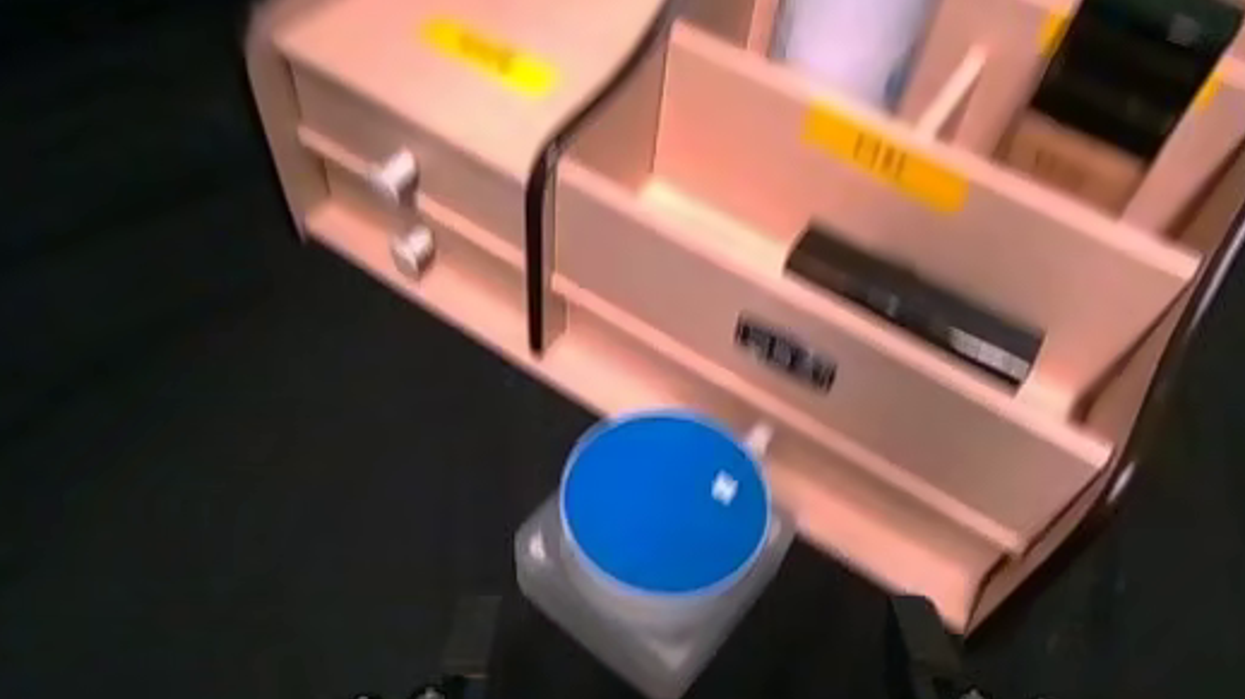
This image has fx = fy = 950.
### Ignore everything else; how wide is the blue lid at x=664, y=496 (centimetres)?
5 centimetres.

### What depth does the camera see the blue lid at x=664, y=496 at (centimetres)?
24 centimetres.

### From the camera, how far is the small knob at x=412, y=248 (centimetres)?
33 centimetres.

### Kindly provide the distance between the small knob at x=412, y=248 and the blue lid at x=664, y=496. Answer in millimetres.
138 millimetres.

